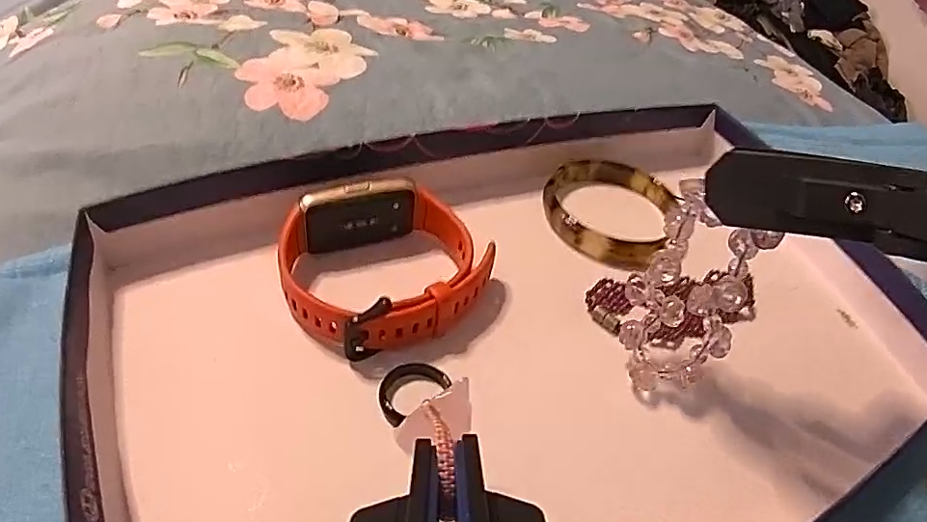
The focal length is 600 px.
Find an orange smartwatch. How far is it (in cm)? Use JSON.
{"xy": [356, 214], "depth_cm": 20.7}
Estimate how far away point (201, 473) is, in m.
0.153
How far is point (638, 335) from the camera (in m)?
0.192
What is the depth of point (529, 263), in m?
0.221
